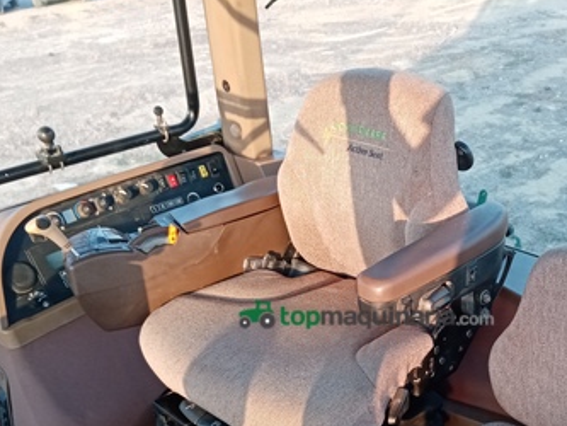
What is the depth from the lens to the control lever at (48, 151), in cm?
157.0
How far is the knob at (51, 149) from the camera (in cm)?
157.0
